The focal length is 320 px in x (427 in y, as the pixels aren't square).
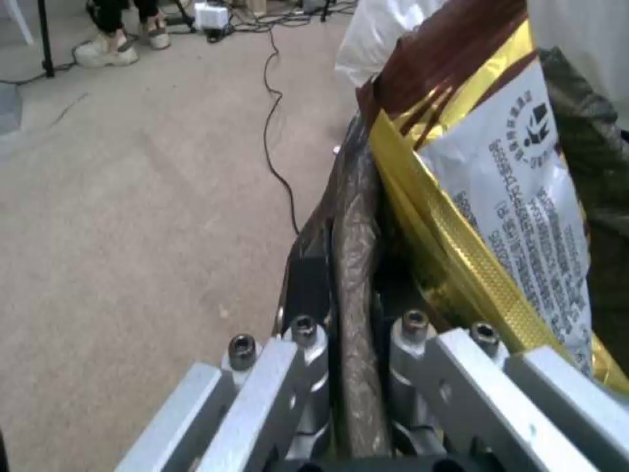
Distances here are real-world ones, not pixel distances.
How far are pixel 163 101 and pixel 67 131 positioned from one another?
309 millimetres

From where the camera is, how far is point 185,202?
0.830 m

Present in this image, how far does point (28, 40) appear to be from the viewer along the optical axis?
1.550 m

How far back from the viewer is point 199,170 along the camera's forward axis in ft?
3.000

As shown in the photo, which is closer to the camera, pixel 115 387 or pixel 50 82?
pixel 115 387

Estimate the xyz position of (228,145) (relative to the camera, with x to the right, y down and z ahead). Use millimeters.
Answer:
(-262, -217, 995)

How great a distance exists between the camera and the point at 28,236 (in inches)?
29.93

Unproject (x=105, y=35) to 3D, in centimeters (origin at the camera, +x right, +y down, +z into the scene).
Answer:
(-89.2, -65.4, 136.5)

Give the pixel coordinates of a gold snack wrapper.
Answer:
(505, 217)

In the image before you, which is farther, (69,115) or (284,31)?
(284,31)

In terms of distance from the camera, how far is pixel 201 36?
5.269 feet

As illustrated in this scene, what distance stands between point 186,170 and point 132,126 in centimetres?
31.8

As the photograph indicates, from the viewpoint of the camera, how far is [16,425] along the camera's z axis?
1.671 feet

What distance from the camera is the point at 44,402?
20.86 inches

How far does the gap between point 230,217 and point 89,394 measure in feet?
1.282

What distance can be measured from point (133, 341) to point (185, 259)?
16.9cm

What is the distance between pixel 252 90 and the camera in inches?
48.25

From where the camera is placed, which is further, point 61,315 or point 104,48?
point 104,48
